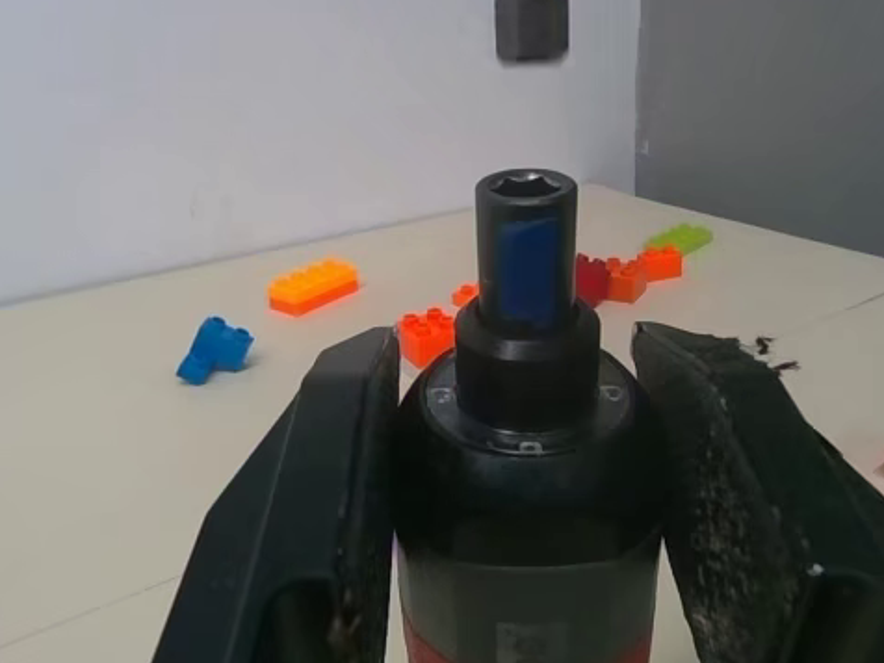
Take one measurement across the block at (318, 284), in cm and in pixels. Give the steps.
Real size ≈ 7.0 cm
Opposite edges: (269, 304), (356, 270)
Size in the image = sqrt((356 - 269)^2 + (304 - 270)^2) = 93 px
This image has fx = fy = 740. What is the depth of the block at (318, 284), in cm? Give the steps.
Depth = focal length * real size / size in the image = 740 * 7.0 / 93 = 55.7 cm
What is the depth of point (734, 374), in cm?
7.5
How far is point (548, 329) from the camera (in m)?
0.08
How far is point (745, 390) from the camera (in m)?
0.07
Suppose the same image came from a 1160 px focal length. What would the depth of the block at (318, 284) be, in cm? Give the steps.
Depth = focal length * real size / size in the image = 1160 * 7.0 / 93 = 87.3 cm
